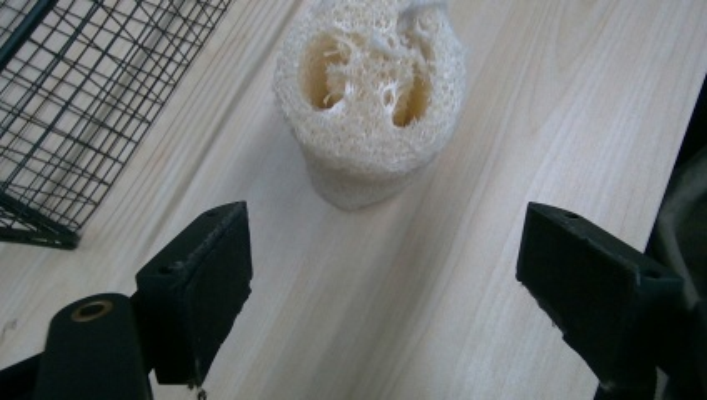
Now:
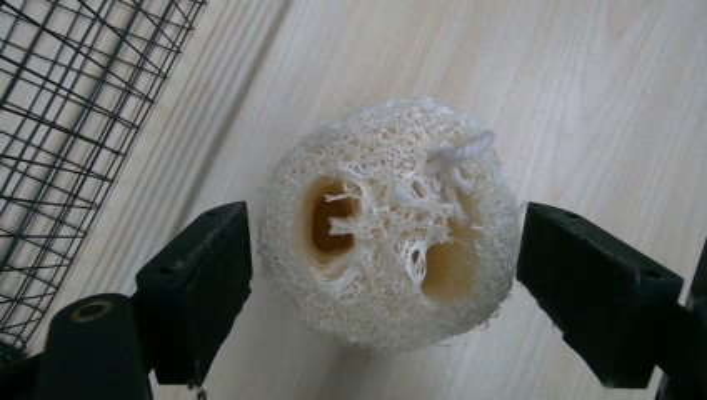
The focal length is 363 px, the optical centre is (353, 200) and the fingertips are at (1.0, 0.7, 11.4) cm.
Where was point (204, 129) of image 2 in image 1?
[239, 68]
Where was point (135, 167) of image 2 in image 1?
[182, 95]
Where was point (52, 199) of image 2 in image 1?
[113, 119]
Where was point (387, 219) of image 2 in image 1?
[367, 61]
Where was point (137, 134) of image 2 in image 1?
[186, 70]
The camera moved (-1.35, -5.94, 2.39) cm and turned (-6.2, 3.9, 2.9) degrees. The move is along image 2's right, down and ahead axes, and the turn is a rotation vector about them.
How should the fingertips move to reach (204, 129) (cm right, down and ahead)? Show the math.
In image 1: (239, 68)
Lens distortion: small
Without the rotation = (239, 68) rotated by (6.2, -3.9, -2.9) degrees = (197, 25)
Parallax in y = 25 - 129 = -104 px
Pixels from centre = 25 - 200 = -175 px
Depth = (focal length × move down - pixels from centre × move ahead) / parallax = (363 × (-5.94) - (-175) × 2.39) / (-104) = (-2156.22 - (-418.25)) / (-104) = -1737.97 / (-104) = 16.7 cm
Right of the camera = (x - centre x) × depth / focal length = (204 - 353) × 16.7 / 363 = -6.9 cm
Down from the camera = (y - centre y) × depth / focal length = (129 - 200) × 16.7 / 363 = -3.3 cm
Offset = (right, down, depth) - fingertips = (-6.9, -3.3, 16.7) - (1.0, 0.7, 11.4) = (-7.9, -4.0, 5.3) cm
If I closed now, would that point be between the fingertips? no
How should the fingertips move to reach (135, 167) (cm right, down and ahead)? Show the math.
In image 1: (182, 95)
Lens distortion: small
Without the rotation = (182, 95) rotated by (6.2, -3.9, -2.9) degrees = (137, 56)
Parallax in y = 56 - 167 = -111 px
Pixels from centre = 56 - 200 = -144 px
Depth = (focal length × move down - pixels from centre × move ahead) / parallax = (363 × (-5.94) - (-144) × 2.39) / (-111) = (-2156.22 - (-344.16)) / (-111) = -1812.06 / (-111) = 16.3 cm
Right of the camera = (x - centre x) × depth / focal length = (135 - 353) × 16.3 / 363 = -9.8 cm
Down from the camera = (y - centre y) × depth / focal length = (167 - 200) × 16.3 / 363 = -1.5 cm
Offset = (right, down, depth) - fingertips = (-9.8, -1.5, 16.3) - (1.0, 0.7, 11.4) = (-10.8, -2.2, 4.9) cm
If I closed now, would that point be between the fingertips? no
